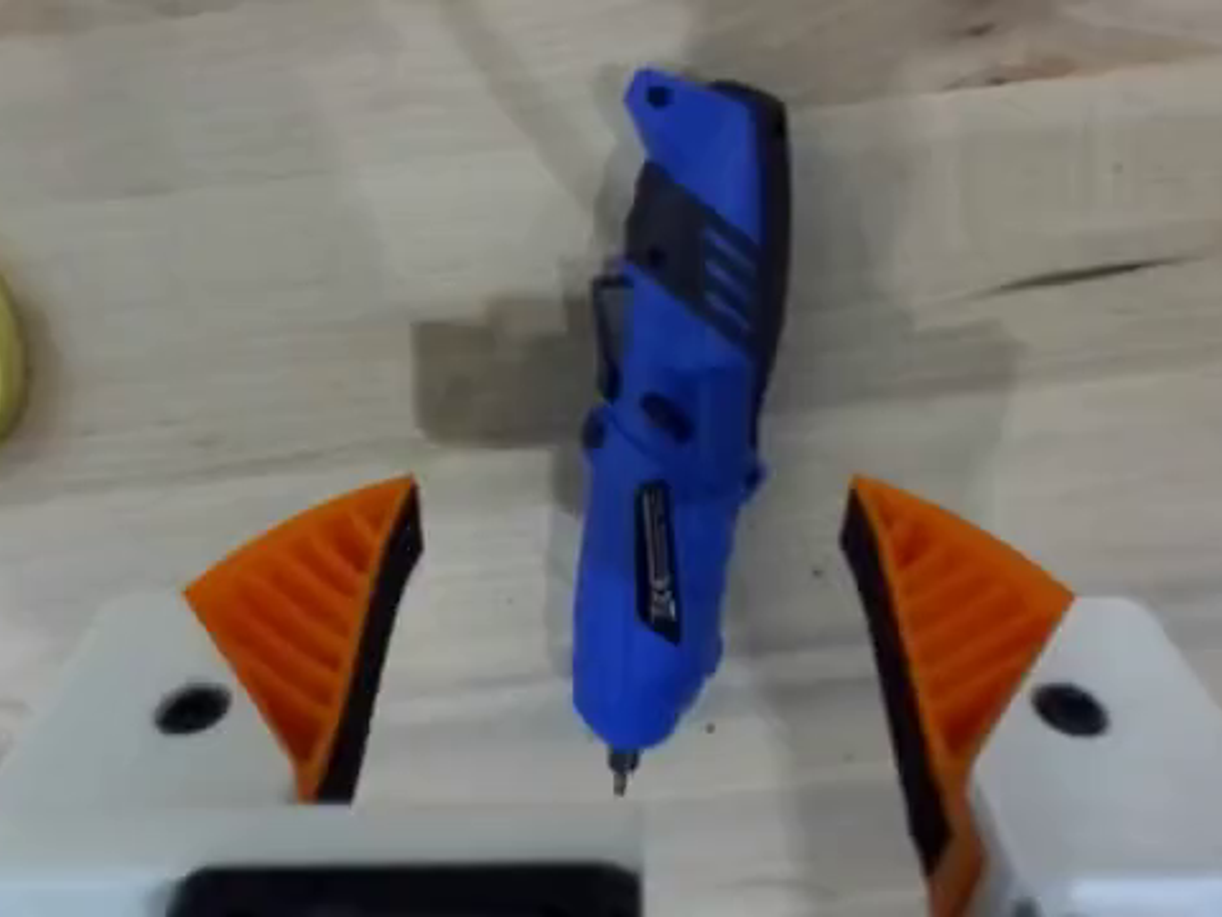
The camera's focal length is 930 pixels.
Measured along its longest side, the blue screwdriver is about 201 millimetres.
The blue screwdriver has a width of 51 millimetres.
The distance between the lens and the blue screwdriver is 252 millimetres.
